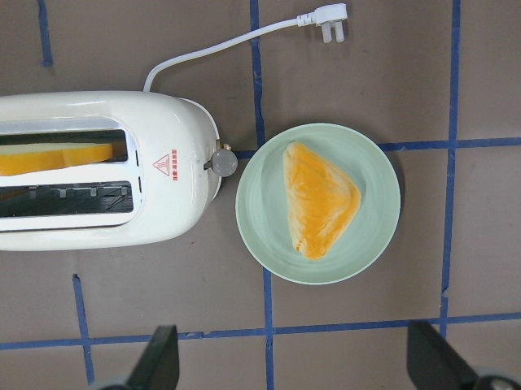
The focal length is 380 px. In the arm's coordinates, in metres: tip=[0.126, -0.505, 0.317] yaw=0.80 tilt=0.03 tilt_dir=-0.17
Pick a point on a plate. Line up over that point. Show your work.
Plate: at (261, 207)
Where the gripper would land: (267, 211)
Error right in the picture ≈ -0.008 m
Error up in the picture ≈ 0.005 m
Picture right, in the arm's axes = (cos(yaw), sin(yaw)) = (cos(0.80), sin(0.80)) = (0.697, 0.717)
Picture up, in the arm's axes = (-sin(yaw), cos(yaw)) = (-0.717, 0.697)
Move = error right × picture right + error up × picture up = -0.008 × (0.697, 0.717) + 0.005 × (-0.717, 0.697) = (-0.009, -0.002) m
New position = tip + move = (0.126, -0.505) + (-0.009, -0.002) = (0.117, -0.507) m
Length of the move = √((-0.009)² + (-0.002)²) = 0.009 m
Lined up already (within 0.02 m)? 0.009 < 0.02, so yes
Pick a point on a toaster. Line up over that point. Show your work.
Toaster: at (143, 195)
Where the gripper would land: (267, 211)
Error right in the picture ≈ -0.107 m
Error up in the picture ≈ 0.043 m
Picture right, in the arm's axes = (cos(yaw), sin(yaw)) = (cos(0.80), sin(0.80)) = (0.697, 0.717)
Picture up, in the arm's axes = (-sin(yaw), cos(yaw)) = (-0.717, 0.697)
Move = error right × picture right + error up × picture up = -0.107 × (0.697, 0.717) + 0.043 × (-0.717, 0.697) = (-0.105, -0.047) m
New position = tip + move = (0.126, -0.505) + (-0.105, -0.047) = (0.021, -0.552) m
Length of the move = √((-0.105)² + (-0.047)²) = 0.115 m
Lined up already (within 0.02 m)? 0.115 ≥ 0.02, so no
